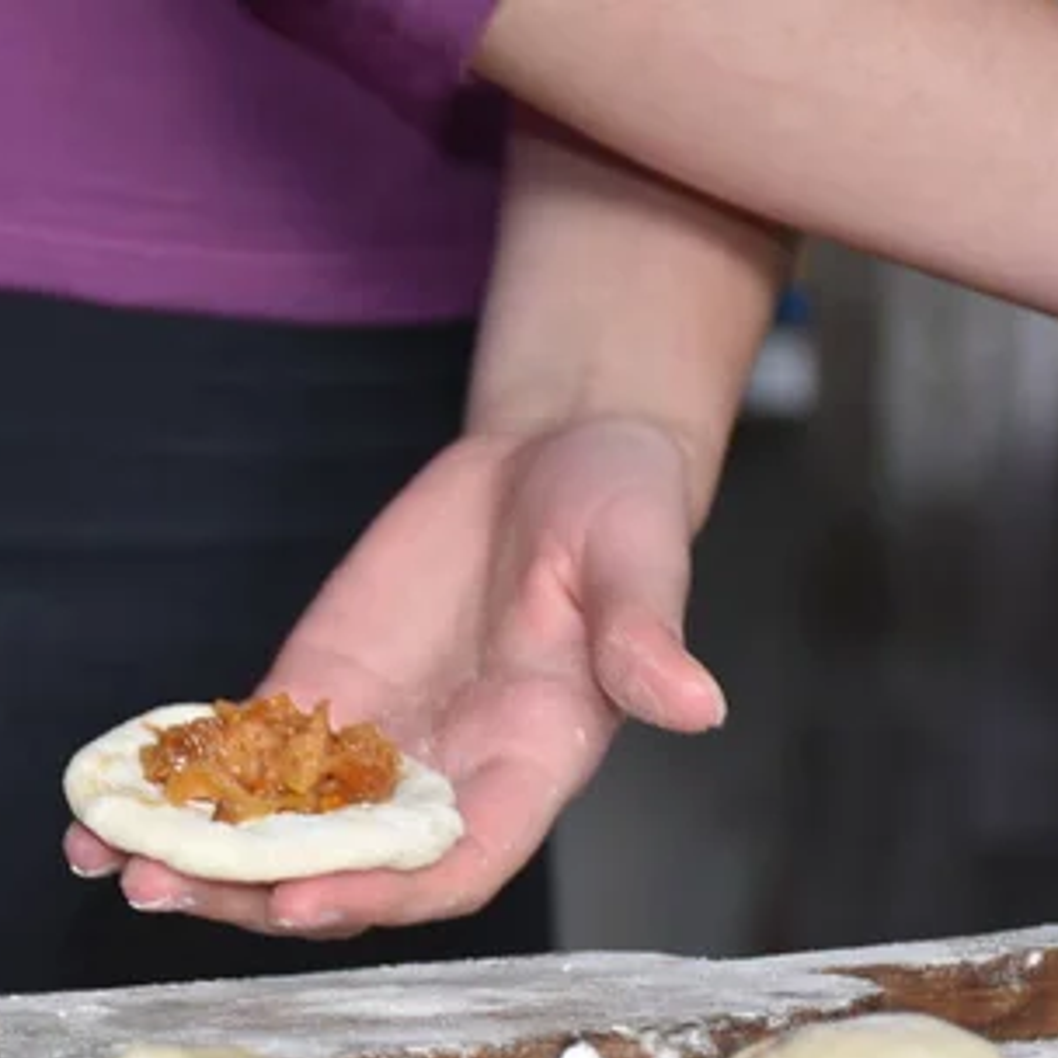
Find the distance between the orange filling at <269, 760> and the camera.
Approx. 39.3 in
